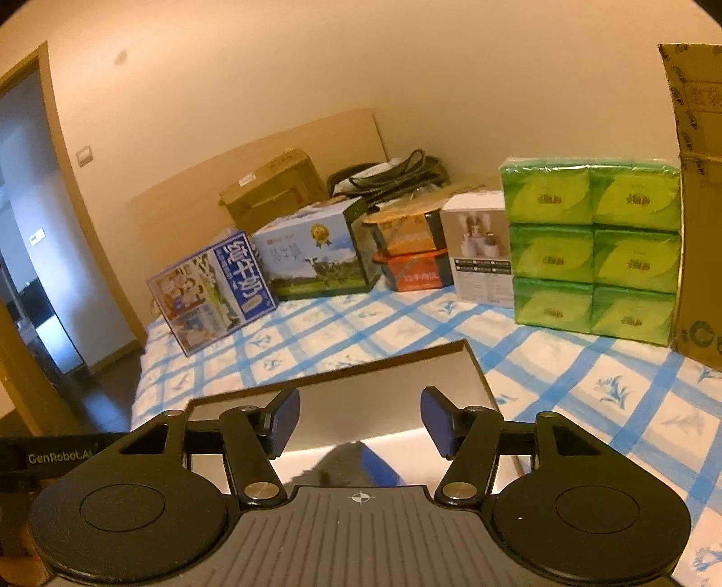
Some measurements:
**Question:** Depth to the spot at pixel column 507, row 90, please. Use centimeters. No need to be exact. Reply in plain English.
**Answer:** In this image, the depth of the spot at pixel column 507, row 90 is roughly 87 cm.

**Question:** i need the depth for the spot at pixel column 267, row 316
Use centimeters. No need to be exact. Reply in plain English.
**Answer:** The spot at pixel column 267, row 316 has a depth from the camera of 84 cm.

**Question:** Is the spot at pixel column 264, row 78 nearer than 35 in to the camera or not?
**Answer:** No

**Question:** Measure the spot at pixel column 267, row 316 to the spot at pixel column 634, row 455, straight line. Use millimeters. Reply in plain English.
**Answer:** As the crow flies, the spot at pixel column 267, row 316 to the spot at pixel column 634, row 455 is 808 mm.

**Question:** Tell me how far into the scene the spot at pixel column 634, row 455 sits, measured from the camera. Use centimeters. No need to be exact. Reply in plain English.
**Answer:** Relative to the camera, the spot at pixel column 634, row 455 sits at a depth of 24 cm.

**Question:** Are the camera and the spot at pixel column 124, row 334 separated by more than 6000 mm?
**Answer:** No

